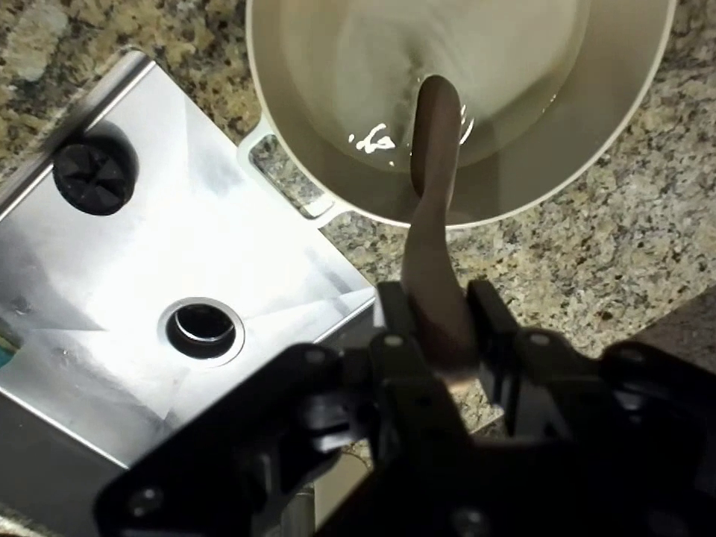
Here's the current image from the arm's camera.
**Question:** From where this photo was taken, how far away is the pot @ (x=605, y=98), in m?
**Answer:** approx. 0.369 metres

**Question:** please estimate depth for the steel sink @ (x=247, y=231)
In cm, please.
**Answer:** approx. 65.4 centimetres

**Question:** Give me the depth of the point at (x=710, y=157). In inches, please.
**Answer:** approx. 19.2 inches

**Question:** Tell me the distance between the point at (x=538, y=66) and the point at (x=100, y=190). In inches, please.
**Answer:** approx. 18.0 inches

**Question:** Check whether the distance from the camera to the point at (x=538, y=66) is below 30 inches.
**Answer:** yes

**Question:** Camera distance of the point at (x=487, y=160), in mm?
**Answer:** approx. 433 millimetres

